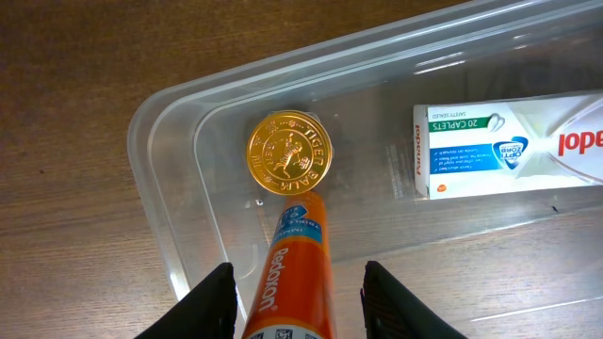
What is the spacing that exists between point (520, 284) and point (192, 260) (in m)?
0.229

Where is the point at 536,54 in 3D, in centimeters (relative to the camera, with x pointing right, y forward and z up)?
(14.2, 18.3, 7.0)

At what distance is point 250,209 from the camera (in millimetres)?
207

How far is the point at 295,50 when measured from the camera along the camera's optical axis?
0.189m

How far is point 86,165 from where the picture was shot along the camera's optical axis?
20.7 cm

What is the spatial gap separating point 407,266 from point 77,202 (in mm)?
233

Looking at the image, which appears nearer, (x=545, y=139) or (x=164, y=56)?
(x=545, y=139)

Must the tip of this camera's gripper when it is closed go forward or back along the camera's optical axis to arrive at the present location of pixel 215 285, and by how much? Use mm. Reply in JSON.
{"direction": "back", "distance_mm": 19}

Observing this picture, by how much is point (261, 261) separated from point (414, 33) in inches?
7.00

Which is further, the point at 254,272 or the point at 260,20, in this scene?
the point at 254,272

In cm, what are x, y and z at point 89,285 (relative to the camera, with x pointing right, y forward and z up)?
(-15.7, 22.2, -8.5)

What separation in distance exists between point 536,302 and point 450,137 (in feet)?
0.476

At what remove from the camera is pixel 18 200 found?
21.3 centimetres

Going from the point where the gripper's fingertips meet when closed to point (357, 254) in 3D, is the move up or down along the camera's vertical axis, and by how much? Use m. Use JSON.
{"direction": "down", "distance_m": 0.024}

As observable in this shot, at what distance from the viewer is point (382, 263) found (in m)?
0.210

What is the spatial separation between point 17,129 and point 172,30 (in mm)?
128

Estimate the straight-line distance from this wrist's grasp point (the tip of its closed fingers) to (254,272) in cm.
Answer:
13.0

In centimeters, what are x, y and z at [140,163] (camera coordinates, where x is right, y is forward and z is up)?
(-10.9, 20.5, 0.5)

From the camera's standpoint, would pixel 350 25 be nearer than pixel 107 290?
Yes

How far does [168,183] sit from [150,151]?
2.4 cm

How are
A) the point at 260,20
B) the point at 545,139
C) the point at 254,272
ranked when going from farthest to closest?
the point at 254,272 > the point at 260,20 > the point at 545,139

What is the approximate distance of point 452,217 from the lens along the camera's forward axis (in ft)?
0.665

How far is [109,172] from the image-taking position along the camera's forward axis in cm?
20.7

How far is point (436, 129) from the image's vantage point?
164 millimetres

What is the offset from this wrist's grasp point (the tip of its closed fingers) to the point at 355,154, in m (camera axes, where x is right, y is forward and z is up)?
(0.035, 0.103, 0.044)

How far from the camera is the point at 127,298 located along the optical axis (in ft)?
0.729

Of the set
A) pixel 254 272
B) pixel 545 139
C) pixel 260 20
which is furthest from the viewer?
pixel 254 272
